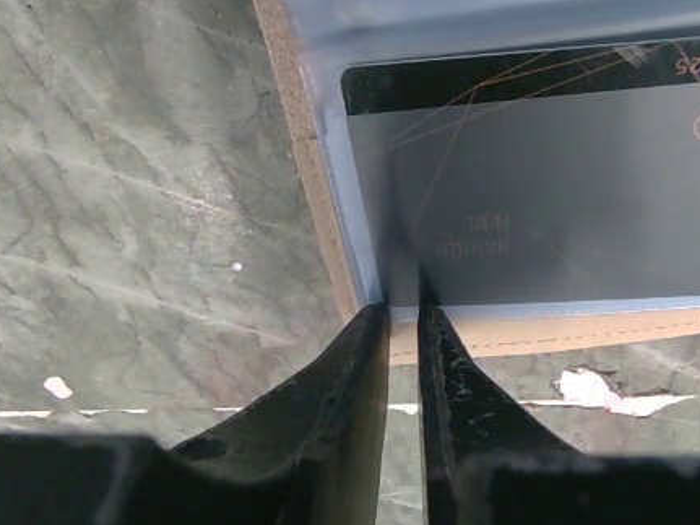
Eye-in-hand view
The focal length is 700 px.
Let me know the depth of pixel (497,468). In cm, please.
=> The depth is 3.3 cm.
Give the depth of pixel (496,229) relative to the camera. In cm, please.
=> Pixel (496,229) sits about 13.2 cm away.
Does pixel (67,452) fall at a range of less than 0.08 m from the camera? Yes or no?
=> Yes
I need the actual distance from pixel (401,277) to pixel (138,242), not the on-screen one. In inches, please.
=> They're about 2.2 in apart.
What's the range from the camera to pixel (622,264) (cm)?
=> Roughly 13.2 cm.
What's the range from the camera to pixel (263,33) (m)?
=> Looks like 0.121 m.
